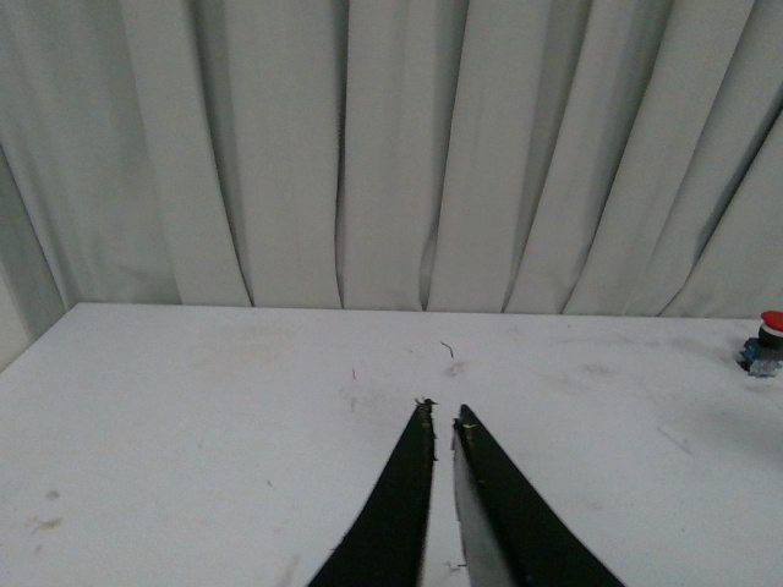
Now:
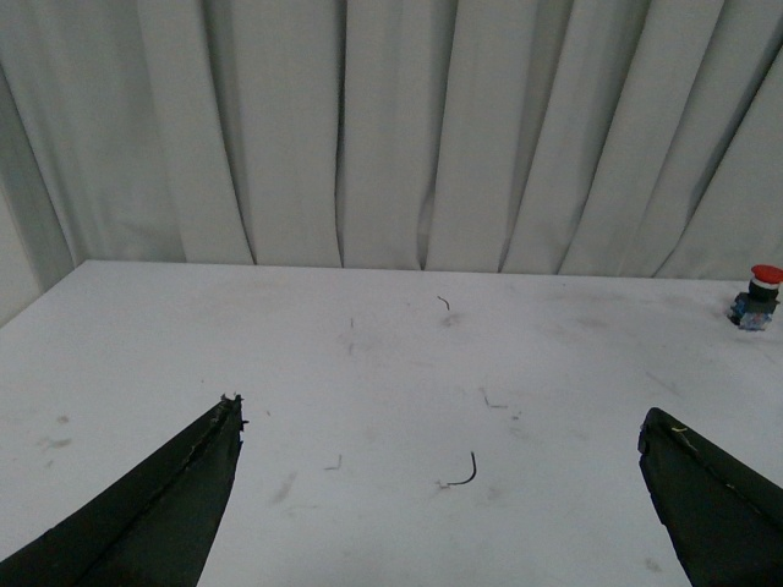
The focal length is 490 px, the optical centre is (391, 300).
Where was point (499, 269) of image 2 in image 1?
[503, 309]
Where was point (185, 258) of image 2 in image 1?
[180, 300]
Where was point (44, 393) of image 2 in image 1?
[33, 462]
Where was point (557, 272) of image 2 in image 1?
[561, 311]
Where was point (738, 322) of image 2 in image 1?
[748, 368]
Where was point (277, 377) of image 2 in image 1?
[277, 439]
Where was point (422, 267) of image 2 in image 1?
[424, 307]
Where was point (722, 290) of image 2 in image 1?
[729, 330]
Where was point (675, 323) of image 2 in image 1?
[684, 369]
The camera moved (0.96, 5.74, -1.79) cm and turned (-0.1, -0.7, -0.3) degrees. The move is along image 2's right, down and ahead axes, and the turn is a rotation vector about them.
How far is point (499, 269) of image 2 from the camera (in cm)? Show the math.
Same point in image 1: (503, 309)
Lens distortion: small
Corrected for the turn = (503, 309) rotated by (0.1, 0.7, 0.3) degrees = (509, 309)
Parallax in y = 309 - 269 = 40 px
Pixels from centre = 309 - 300 = 9 px
Depth = (focal length * move down - pixels from centre * move ahead) / parallax = (490 * 5.74 - 9 * (-1.79)) / 40 = (2812.6 - (-16.11)) / 40 = 2828.71 / 40 = 70.7 cm
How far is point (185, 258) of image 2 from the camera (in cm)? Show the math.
Same point in image 1: (180, 300)
Lens distortion: small
Corrected for the turn = (180, 300) rotated by (0.1, 0.7, 0.3) degrees = (187, 298)
Parallax in y = 298 - 258 = 40 px
Pixels from centre = 298 - 300 = -2 px
Depth = (focal length * move down - pixels from centre * move ahead) / parallax = (490 * 5.74 - (-2) * (-1.79)) / 40 = (2812.6 - 3.58) / 40 = 2809.02 / 40 = 70.2 cm
